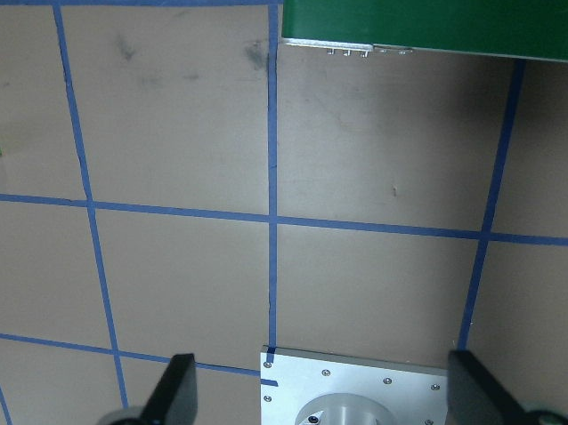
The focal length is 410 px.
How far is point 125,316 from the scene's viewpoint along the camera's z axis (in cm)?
59.3

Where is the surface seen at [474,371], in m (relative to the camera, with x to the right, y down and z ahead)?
(0.059, 0.050, 0.128)

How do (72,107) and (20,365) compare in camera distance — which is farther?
(20,365)

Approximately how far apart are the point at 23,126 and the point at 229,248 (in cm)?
29.6

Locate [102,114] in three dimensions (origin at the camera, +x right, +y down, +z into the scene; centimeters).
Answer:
(-21.3, -11.6, 48.6)

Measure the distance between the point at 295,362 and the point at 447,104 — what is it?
374 millimetres

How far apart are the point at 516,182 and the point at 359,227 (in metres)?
0.172

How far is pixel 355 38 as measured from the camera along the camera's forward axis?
1.119ft

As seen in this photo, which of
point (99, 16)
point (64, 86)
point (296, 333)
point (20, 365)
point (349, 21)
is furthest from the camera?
point (20, 365)

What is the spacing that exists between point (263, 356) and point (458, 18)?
17.92 inches

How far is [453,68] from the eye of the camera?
402 mm

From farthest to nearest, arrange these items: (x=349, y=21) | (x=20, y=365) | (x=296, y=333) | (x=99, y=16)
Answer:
(x=20, y=365) → (x=296, y=333) → (x=99, y=16) → (x=349, y=21)

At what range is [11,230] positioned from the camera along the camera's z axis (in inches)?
22.62

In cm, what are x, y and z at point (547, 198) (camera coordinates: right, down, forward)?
(27.8, -1.5, 43.1)

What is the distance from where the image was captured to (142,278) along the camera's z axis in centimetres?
56.3

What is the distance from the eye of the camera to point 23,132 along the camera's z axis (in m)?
0.515

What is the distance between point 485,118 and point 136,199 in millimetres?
411

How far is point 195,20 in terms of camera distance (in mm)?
430

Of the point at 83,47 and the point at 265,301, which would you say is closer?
the point at 83,47

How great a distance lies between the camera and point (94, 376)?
0.651m

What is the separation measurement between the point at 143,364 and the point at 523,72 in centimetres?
61.5

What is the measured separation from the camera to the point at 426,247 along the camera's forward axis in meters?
0.474

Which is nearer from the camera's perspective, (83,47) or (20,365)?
(83,47)
